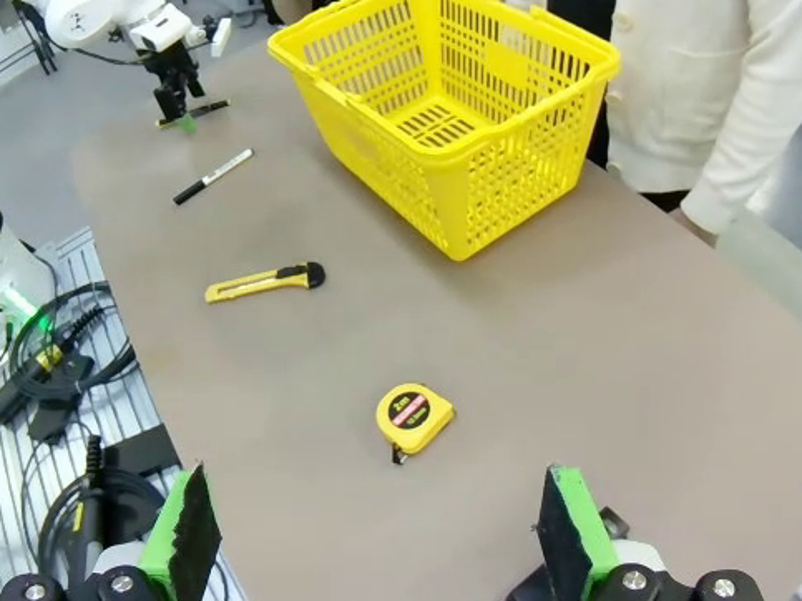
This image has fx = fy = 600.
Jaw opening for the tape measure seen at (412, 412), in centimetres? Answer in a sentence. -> Edge to edge, the tape measure seen at (412, 412) spans 6.0 centimetres.
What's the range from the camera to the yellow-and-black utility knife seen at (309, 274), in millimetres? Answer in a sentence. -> The camera sees the yellow-and-black utility knife seen at (309, 274) at a depth of 677 millimetres.
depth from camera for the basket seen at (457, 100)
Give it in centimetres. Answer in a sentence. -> The camera is separated from the basket seen at (457, 100) by 81.8 centimetres.
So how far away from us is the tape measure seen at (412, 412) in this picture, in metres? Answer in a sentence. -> The camera is separated from the tape measure seen at (412, 412) by 0.534 metres.
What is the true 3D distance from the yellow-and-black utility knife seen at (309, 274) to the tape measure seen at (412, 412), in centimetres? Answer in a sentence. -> The segment joining the yellow-and-black utility knife seen at (309, 274) and the tape measure seen at (412, 412) has a length of 22.0 centimetres.
